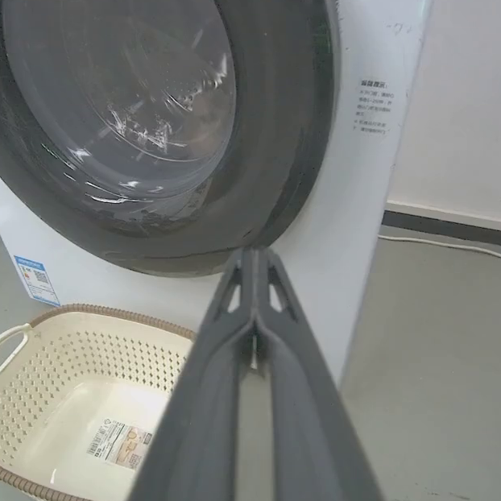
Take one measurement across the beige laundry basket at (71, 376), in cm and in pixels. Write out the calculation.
Physical size: about 24.7 cm
Endpoints: (23, 491), (102, 307)
Size in pixels = sqrt((102 - 23)^2 + (491 - 307)^2) = 200 px
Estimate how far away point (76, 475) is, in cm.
54.0
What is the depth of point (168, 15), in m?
0.405
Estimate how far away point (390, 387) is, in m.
0.657
